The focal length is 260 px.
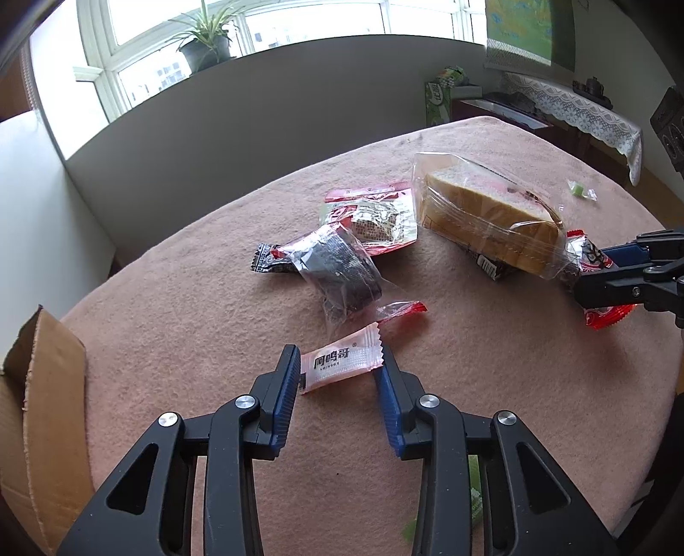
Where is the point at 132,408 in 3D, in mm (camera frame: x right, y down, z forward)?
(-138, 84, 123)

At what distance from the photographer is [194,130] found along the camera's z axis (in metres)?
0.501

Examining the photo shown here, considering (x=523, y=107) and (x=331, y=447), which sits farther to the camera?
(x=523, y=107)

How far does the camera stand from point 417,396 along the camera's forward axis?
0.262 ft

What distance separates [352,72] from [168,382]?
81.9cm

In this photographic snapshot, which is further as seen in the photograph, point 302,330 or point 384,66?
point 384,66

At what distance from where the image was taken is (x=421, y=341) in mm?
128

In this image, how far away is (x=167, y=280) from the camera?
7.80 inches

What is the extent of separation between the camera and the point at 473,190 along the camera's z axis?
11.3 cm

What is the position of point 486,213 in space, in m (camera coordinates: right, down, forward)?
(0.072, -0.034, 0.110)

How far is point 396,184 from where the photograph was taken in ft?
0.713

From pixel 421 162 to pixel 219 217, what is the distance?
0.663 ft

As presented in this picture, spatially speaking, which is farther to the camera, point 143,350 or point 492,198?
point 143,350

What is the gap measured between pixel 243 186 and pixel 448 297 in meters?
0.683

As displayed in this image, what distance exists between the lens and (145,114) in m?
0.405

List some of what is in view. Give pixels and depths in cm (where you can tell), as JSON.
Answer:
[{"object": "red-and-green packet", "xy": [372, 214], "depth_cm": 18.6}, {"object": "small pink wrapped candy", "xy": [340, 364], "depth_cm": 11.5}, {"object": "cardboard box", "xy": [38, 410]}, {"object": "black packet", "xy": [266, 262], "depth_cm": 17.4}]

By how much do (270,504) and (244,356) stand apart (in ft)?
0.275

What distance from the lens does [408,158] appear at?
25.9cm
